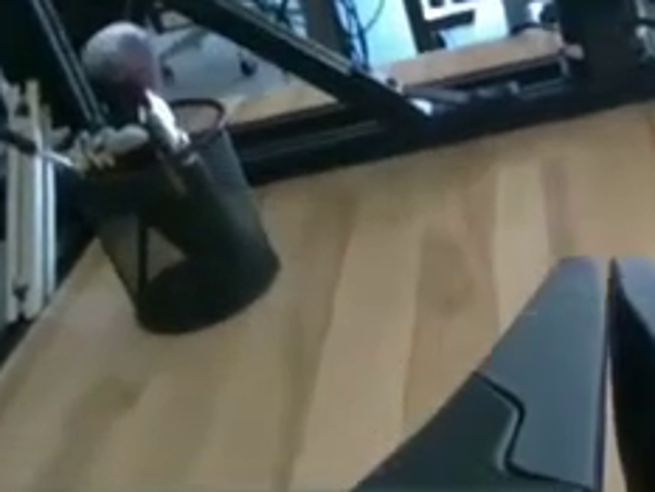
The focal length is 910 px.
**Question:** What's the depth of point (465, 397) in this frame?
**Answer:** Approximately 2.9 inches

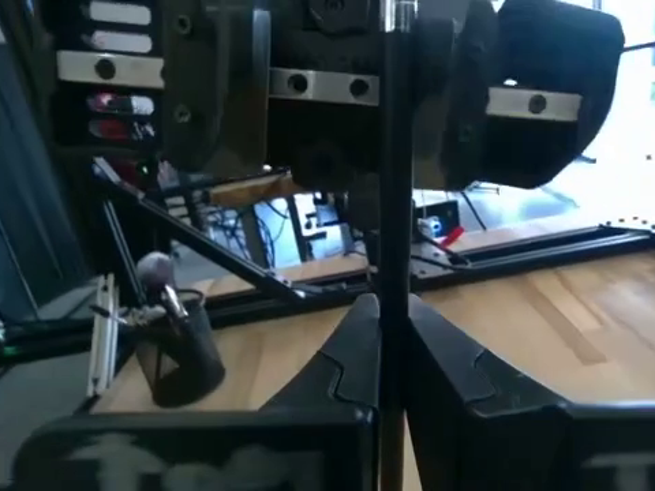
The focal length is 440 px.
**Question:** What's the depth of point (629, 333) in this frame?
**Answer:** Approximately 17.0 inches

